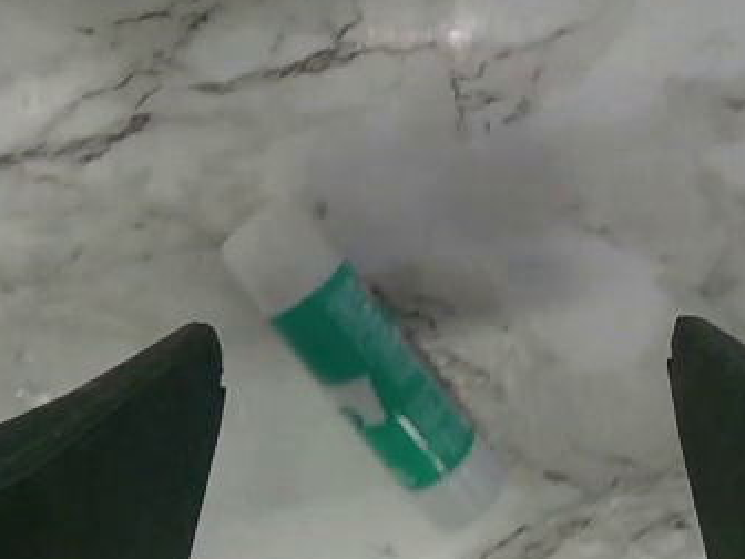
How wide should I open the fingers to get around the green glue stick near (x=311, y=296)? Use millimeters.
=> 18 millimeters.
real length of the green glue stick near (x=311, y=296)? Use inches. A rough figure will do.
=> 3 inches.
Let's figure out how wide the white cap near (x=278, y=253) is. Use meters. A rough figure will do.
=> 0.02 meters.
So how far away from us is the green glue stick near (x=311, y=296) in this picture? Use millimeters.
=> 165 millimeters.
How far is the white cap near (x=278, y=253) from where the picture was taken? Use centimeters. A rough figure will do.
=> 17 centimeters.
